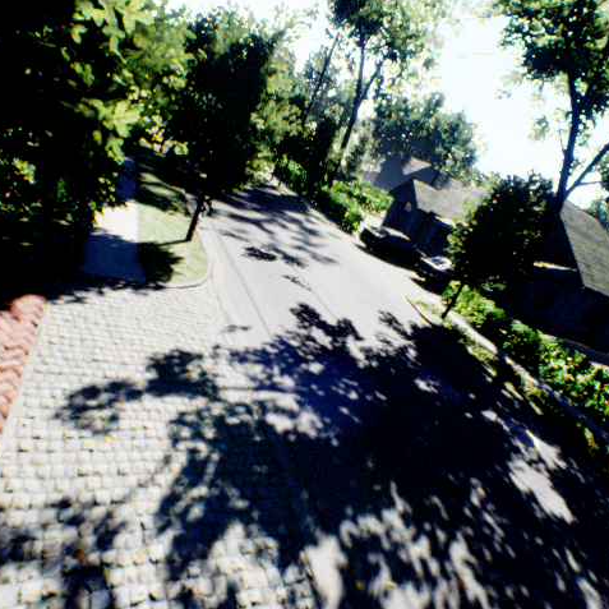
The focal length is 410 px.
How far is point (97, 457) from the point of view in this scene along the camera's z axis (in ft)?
15.6

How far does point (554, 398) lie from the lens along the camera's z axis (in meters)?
13.2

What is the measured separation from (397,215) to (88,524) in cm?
3781

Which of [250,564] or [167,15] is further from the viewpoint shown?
[167,15]

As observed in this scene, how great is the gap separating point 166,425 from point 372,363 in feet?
19.6

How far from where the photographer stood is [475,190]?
3724 centimetres

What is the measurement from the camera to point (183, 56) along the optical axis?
8.41 meters

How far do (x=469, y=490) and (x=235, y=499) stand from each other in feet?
14.6

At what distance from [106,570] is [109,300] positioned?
205 inches

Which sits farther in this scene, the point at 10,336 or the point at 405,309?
the point at 405,309

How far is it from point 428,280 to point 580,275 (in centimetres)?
969

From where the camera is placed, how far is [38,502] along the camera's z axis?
4077 mm

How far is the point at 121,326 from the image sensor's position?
728cm

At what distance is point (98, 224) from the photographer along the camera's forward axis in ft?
35.9

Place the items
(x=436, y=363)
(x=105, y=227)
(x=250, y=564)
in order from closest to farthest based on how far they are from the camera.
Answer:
(x=250, y=564), (x=105, y=227), (x=436, y=363)

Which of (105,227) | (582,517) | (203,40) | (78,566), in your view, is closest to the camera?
(78,566)

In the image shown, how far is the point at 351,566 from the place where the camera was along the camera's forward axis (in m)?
4.85

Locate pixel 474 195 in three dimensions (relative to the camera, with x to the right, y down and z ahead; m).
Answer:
(15.27, -9.75, 36.50)

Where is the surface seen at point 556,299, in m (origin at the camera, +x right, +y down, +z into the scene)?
(15.74, -0.32, 25.36)

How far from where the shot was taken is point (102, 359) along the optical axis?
248 inches

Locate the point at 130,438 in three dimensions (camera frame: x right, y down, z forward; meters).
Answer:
(-2.18, 1.69, 5.17)

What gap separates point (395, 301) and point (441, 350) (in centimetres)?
361

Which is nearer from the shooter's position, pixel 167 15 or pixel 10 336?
pixel 10 336
